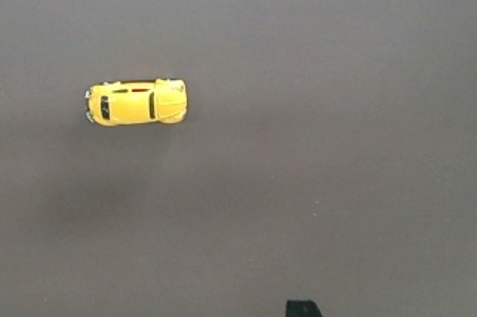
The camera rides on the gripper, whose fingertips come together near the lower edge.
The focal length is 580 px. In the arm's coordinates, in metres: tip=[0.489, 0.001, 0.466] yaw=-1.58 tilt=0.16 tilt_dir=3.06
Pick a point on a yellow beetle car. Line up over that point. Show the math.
Yellow beetle car: at (114, 101)
Going straight down, the gripper lands at: (149, 43)
Error right in the image ~ -0.037 m
Error up in the image ~ -0.054 m
Image right, in the arm's axes = (cos(yaw), sin(yaw)) = (cos(-1.58), sin(-1.58)) = (-0.009, -1.000)
Image up, in the arm's axes = (-sin(yaw), cos(yaw)) = (1.000, -0.009)
Move = error right * image right + error up * image up = -0.037 * (-0.009, -1.000) + (-0.054) * (1.000, -0.009) = (-0.054, 0.037) m
Goal = tip + move = (0.489, 0.001) + (-0.054, 0.037) = (0.435, 0.038) m
Length of the move = sqrt((-0.054)**2 + 0.037**2) = 0.065 m
Lined up already (within 0.02 m)? 0.065 >= 0.02, so no
